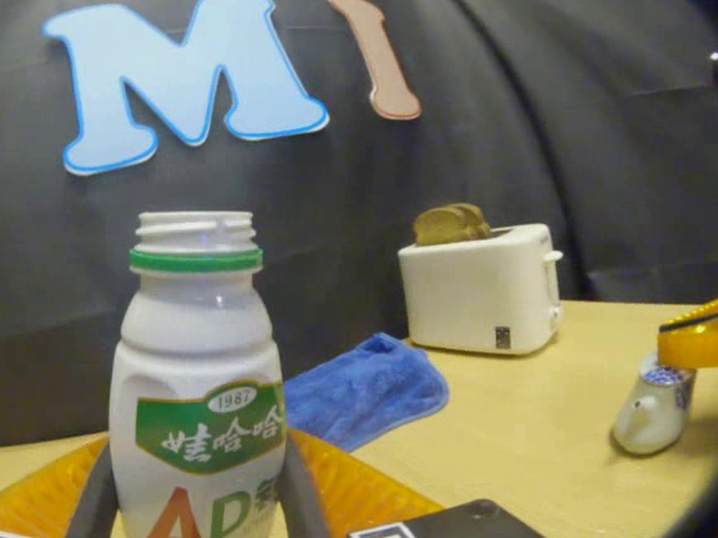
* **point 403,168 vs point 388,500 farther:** Point 403,168.
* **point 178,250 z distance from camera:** 9 cm.
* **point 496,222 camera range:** 86 cm.
